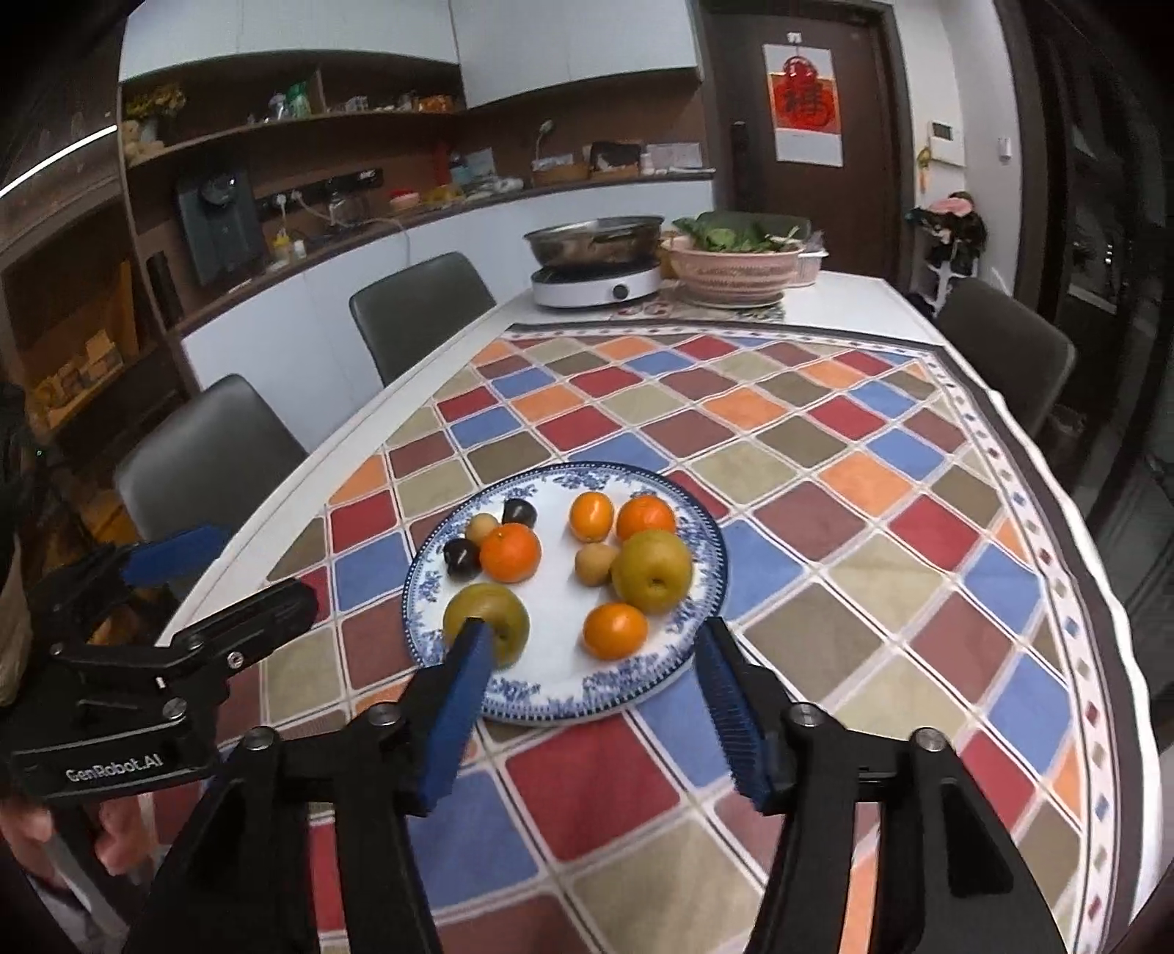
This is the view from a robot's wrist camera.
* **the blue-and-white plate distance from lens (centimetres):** 23
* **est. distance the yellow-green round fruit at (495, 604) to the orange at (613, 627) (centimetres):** 6
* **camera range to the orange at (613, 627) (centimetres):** 23
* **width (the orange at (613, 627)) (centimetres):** 3
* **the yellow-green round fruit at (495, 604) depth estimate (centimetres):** 23
